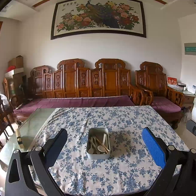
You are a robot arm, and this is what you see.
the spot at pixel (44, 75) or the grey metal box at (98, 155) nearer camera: the grey metal box at (98, 155)
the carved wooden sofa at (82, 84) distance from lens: 1.6 m
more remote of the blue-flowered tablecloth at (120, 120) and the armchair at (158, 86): the armchair
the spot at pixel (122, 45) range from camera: 1.4 m
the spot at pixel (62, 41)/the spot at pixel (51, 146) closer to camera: the spot at pixel (51, 146)
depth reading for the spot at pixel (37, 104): 1.3 m
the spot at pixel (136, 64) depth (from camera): 1.5 m
